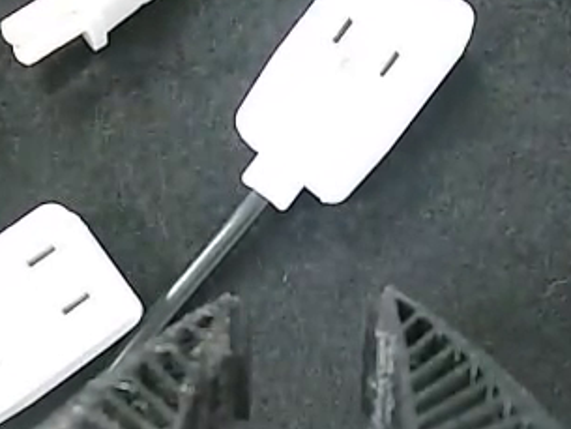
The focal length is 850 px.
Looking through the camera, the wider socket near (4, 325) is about 16.7 cm away.
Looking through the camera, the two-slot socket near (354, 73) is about 17.1 cm away.
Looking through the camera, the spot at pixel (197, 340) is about 12.4 cm away.
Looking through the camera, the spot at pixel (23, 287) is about 16.8 cm away.
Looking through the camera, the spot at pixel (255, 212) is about 17.8 cm away.
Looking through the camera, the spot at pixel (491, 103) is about 18.9 cm away.
